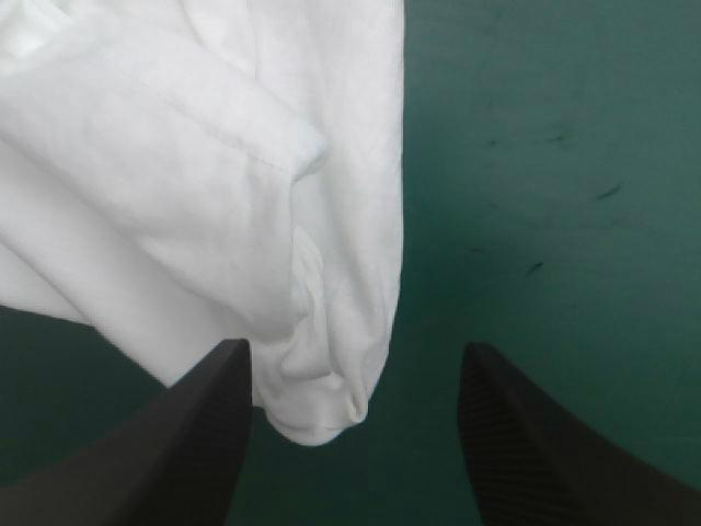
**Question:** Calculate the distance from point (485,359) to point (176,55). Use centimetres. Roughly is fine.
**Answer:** The distance is about 12 cm.

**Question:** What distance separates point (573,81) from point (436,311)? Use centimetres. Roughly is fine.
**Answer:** Somewhere around 8 cm.

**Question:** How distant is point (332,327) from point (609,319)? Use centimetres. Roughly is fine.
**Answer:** Estimated: 9 cm.

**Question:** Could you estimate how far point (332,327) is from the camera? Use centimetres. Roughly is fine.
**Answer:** It's roughly 17 cm from the lens.

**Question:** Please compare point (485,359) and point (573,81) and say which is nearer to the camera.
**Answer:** Closer: point (485,359)

